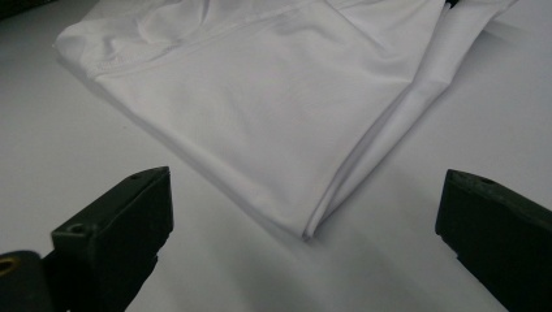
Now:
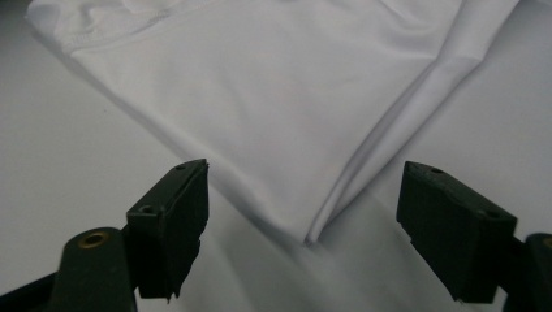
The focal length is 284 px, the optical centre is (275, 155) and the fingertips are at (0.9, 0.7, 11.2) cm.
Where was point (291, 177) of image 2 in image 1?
[289, 183]
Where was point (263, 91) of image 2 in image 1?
[264, 110]
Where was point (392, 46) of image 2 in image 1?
[374, 71]
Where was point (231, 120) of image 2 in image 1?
[236, 135]
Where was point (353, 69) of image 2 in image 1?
[341, 91]
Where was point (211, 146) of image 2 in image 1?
[221, 157]
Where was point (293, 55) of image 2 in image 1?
[290, 79]
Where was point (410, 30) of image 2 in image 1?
[389, 58]
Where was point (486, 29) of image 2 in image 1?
[452, 58]
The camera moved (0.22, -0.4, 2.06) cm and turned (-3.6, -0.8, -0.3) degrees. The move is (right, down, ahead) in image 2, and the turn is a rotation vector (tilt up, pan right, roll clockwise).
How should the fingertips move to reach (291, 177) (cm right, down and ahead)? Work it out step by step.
Match in image 1: (289, 183)
Lens distortion: small
Without the rotation = (289, 183) rotated by (3.6, 0.8, 0.3) degrees = (293, 165)
Disparity in y = 165 - 177 = -12 px
Pixels from centre = 165 - 155 = 10 px
Depth = (focal length * move down - pixels from centre * move ahead) / disparity = (284 * (-0.4) - 10 * 2.06) / (-12) = (-113.6 - 20.6) / (-12) = -134.2 / (-12) = 11.2 cm
Right of the camera = (x - centre x) * depth / focal length = (291 - 275) * 11.2 / 284 = 0.6 cm
Down from the camera = (y - centre y) * depth / focal length = (177 - 155) * 11.2 / 284 = 0.9 cm
Offset = (right, down, depth) - fingertips = (0.6, 0.9, 11.2) - (0.9, 0.7, 11.2) = (-0.3, 0.2, 0.0) cm
If I closed now, would that point be between the fingertips? yes
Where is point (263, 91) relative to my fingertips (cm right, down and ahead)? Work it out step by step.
Match in image 1: (264, 110)
Lens distortion: small
Without the rotation = (264, 110) rotated by (3.6, 0.8, 0.3) degrees = (268, 91)
Disparity in x = 268 - 263 = 5 px, too small to triangulate
Depth by eye ≈ 13.9 cm
Right of the camera = (x - centre x) * depth / focal length = (263 - 275) * 13.9 / 284 = -0.6 cm
Down from the camera = (y - centre y) * depth / focal length = (91 - 155) * 13.9 / 284 = -3.1 cm
Offset = (right, down, depth) - fingertips = (-0.6, -3.1, 13.9) - (0.9, 0.7, 11.2) = (-1.5, -3.8, 2.7) cm
If I closed now, would that point be between the fingertips? no
